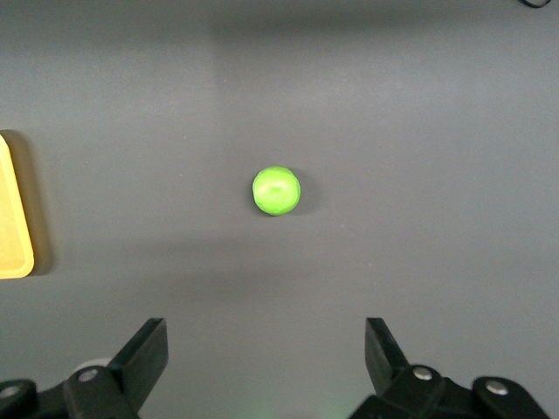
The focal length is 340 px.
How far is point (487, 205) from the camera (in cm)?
57.9
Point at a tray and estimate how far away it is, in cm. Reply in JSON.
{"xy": [13, 218], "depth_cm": 60.4}
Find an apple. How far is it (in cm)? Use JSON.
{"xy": [276, 189], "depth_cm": 51.2}
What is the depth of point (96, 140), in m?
0.575
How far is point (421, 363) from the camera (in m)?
0.646
